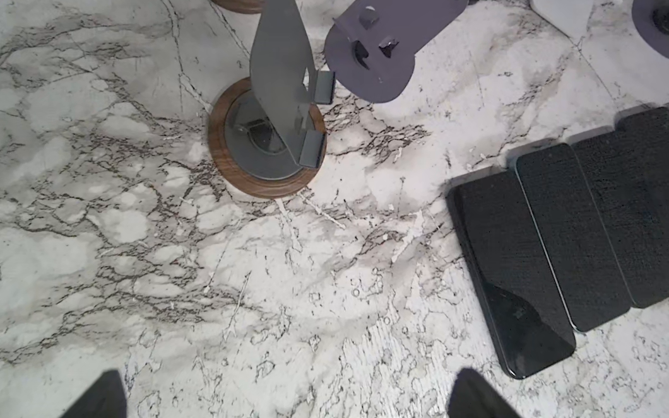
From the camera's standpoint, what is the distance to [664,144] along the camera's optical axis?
1.518 feet

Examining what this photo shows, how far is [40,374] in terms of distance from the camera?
0.835ft

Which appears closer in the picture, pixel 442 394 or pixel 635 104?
pixel 442 394

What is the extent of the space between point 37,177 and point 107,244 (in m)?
0.064

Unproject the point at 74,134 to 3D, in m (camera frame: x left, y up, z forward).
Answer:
(0.185, 0.049, 0.277)

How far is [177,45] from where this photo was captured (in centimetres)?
31.2

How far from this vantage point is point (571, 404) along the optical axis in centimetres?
38.6

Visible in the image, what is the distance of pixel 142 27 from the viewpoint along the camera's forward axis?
0.996 ft

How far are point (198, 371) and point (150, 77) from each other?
0.201m

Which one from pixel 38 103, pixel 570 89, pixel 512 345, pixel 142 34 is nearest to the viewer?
pixel 38 103

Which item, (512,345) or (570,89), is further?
(570,89)

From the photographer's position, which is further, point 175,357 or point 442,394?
point 442,394

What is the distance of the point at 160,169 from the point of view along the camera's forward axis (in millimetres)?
295

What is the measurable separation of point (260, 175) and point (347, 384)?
0.152 metres

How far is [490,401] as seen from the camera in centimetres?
8.9

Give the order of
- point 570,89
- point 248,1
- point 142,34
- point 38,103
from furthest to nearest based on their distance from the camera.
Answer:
point 570,89, point 248,1, point 142,34, point 38,103

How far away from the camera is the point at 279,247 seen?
0.319 meters

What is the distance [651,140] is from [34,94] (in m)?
0.557

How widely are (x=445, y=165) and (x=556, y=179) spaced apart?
0.107 metres

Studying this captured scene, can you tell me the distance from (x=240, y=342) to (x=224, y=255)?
5.6 cm

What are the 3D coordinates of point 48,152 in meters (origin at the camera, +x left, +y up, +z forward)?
(0.199, 0.036, 0.270)

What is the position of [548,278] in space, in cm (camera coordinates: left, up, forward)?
(-17.6, -5.1, 38.9)

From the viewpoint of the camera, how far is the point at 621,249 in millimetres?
422
